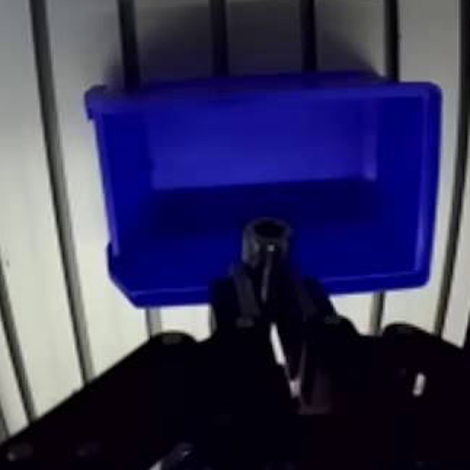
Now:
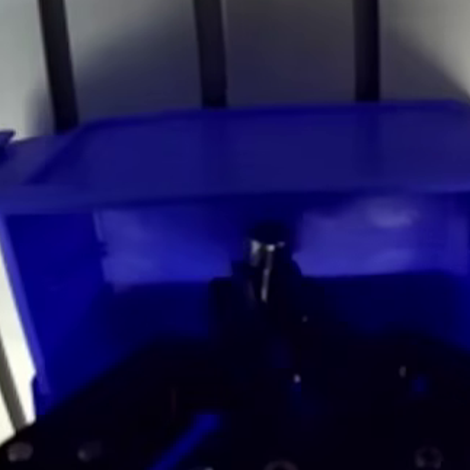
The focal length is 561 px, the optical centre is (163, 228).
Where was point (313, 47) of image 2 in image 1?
[278, 42]
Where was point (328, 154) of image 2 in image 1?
[288, 85]
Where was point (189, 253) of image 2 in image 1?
[205, 167]
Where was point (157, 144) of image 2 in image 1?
[199, 87]
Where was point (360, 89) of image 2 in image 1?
[305, 67]
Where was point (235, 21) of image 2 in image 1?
[233, 27]
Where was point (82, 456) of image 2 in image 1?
on the gripper
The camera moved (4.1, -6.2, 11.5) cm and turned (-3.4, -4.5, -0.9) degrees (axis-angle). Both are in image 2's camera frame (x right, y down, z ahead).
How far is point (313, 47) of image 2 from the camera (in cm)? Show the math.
In image 1: (278, 42)
Lens distortion: too large to triangulate
Depth by eye ~ 16.4 cm
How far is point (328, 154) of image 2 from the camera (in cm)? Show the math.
In image 1: (288, 85)
Lens distortion: too large to triangulate
Depth by eye ~ 12.0 cm
